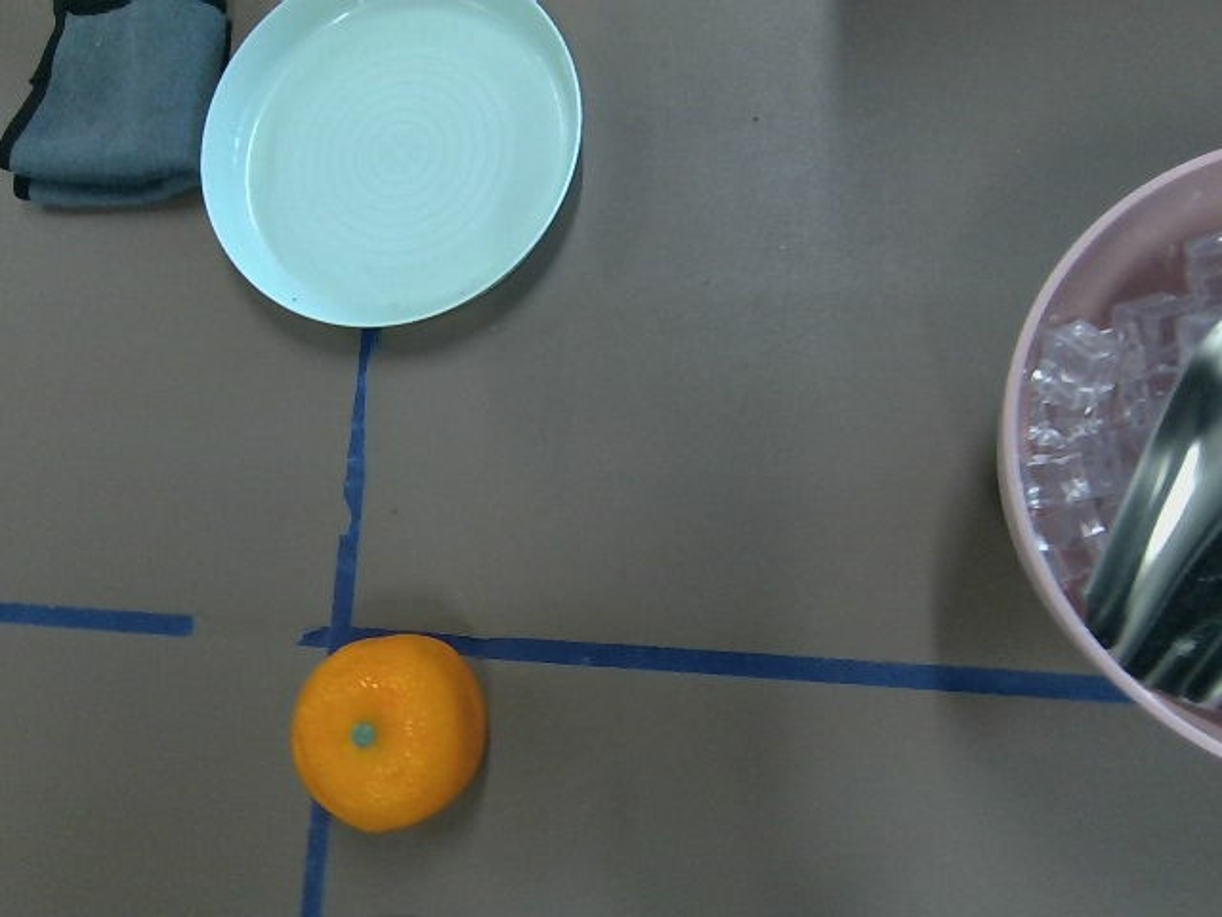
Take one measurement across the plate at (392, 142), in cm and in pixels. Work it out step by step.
Real size ≈ 18.3 cm
Edge pixels: (201, 163), (575, 163)
Size in pixels = 575 - 201 = 374 px
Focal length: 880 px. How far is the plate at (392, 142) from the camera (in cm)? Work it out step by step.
Distance = focal length × real size / size in pixels = 880 × 18.3 / 374 = 43.1 cm
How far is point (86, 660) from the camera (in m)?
0.410
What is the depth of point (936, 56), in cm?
39.3
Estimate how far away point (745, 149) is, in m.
0.400
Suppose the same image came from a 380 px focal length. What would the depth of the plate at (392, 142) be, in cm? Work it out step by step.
Distance = focal length × real size / size in pixels = 380 × 18.3 / 374 = 18.6 cm
